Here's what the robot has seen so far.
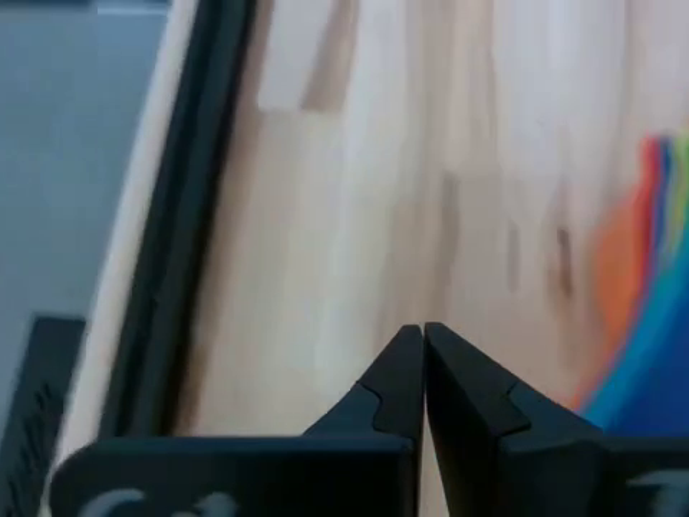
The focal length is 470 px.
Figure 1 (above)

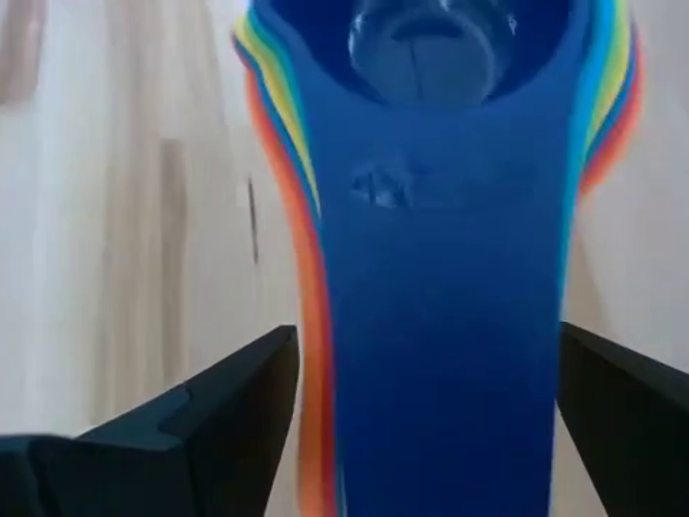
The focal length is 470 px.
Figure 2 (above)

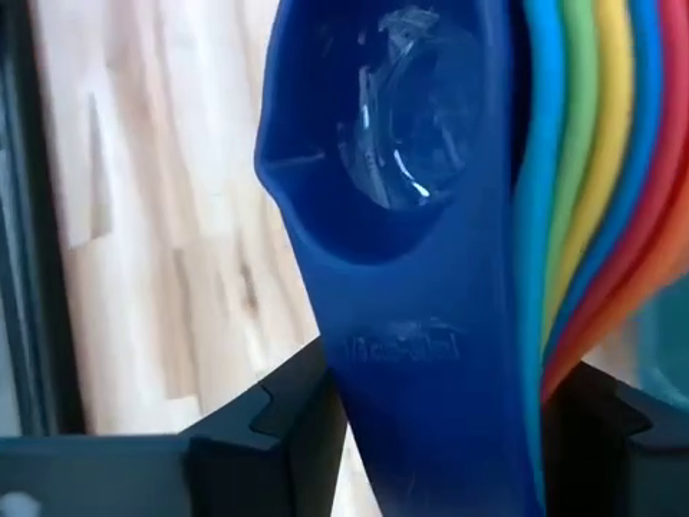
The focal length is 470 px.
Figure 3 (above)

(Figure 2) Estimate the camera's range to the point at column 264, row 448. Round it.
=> I'd estimate 8 cm.
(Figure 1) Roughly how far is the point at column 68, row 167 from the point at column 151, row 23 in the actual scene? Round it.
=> Just about 42 cm.
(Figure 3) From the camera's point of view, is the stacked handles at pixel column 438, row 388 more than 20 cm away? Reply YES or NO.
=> NO.
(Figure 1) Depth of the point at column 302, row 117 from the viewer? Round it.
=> 21 cm or so.
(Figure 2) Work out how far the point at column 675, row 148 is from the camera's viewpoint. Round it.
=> Approximately 14 cm.
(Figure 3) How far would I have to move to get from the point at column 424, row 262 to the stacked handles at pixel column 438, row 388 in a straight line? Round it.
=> 2 cm
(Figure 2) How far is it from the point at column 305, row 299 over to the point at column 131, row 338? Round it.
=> My estimate is 6 cm.
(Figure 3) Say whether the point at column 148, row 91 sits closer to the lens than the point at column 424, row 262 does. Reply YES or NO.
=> NO.
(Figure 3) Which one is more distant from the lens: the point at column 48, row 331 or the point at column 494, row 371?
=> I'd go with the point at column 48, row 331.
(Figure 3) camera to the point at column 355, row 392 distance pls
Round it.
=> 8 cm or so.
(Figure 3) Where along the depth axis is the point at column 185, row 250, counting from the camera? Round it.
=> The point at column 185, row 250 sits about 32 cm away.
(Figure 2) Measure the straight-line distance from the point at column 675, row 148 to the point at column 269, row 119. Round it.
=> 14 cm or so.
